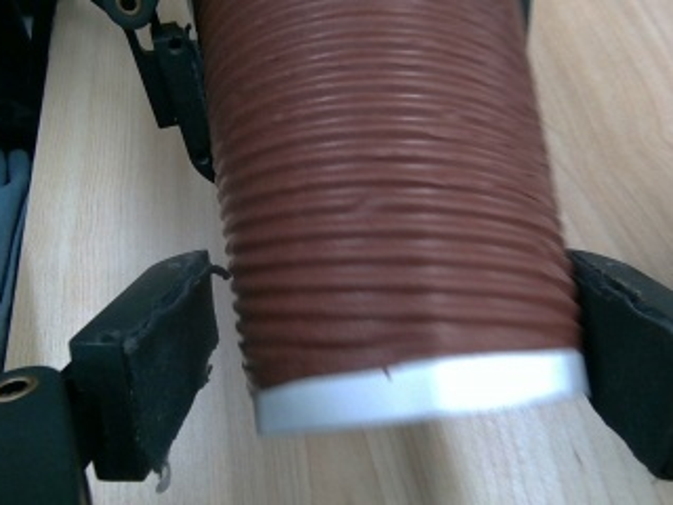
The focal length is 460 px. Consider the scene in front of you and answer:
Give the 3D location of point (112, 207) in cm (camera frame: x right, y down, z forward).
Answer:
(-10.6, -2.1, 21.8)

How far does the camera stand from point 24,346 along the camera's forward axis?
190mm

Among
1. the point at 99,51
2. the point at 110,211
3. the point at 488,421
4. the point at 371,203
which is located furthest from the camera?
the point at 99,51

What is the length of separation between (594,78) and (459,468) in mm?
200

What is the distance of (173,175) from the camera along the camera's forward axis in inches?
8.79

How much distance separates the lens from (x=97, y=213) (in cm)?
21.7

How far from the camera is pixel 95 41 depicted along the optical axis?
0.273 metres

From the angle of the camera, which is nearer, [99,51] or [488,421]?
[488,421]

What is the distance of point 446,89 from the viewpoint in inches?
2.50

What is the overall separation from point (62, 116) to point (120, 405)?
9.32 inches

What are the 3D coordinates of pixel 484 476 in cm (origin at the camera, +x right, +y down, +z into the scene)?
(5.1, 7.7, 15.4)

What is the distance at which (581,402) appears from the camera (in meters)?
0.162

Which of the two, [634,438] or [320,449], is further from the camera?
[320,449]

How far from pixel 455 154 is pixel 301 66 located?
25mm

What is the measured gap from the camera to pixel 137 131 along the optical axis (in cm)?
23.8

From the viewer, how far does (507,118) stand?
0.068 m

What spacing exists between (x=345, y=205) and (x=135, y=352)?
36 mm

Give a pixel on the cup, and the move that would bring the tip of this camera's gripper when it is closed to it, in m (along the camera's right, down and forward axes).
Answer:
(385, 211), offset (-0.005, -0.012, -0.052)
